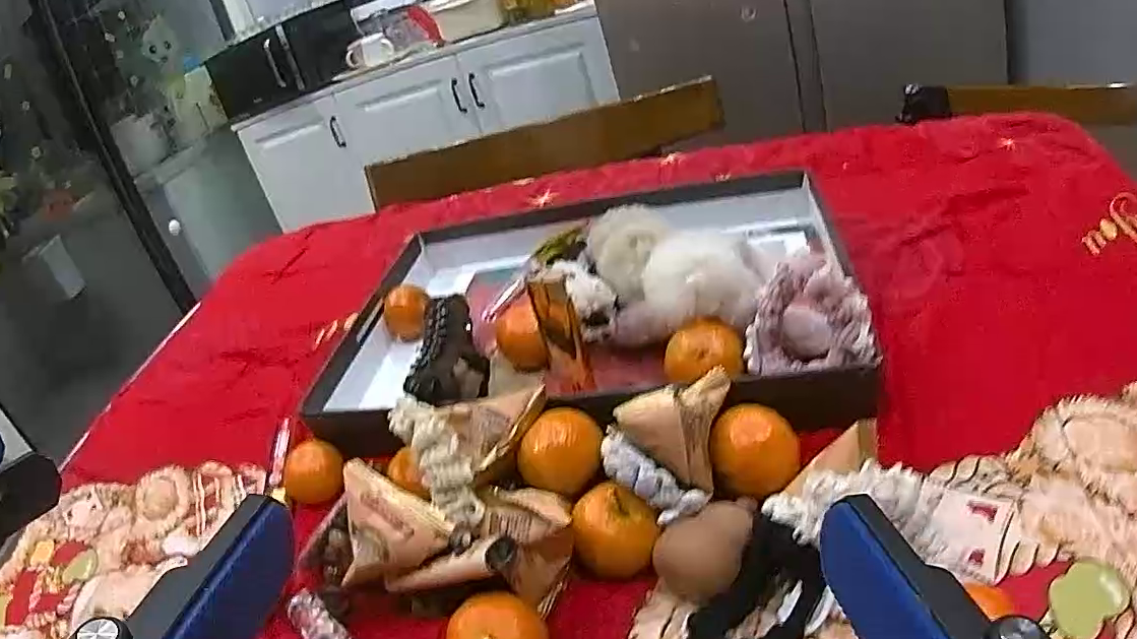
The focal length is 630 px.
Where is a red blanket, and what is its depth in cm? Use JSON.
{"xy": [1017, 272], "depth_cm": 31.4}
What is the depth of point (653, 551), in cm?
23.4
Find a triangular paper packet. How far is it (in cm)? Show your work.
Position in the image: (668, 424)
Edge pixels: (613, 414), (710, 429)
Span in the image = √((710 − 613)² + (429 − 414)²) = 98 px
Real span ≈ 4.1 cm
Depth = focal length × real span / span in the image = 630 × 4.1 / 98 = 26.4 cm
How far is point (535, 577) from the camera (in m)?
0.236
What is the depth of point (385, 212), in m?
0.681
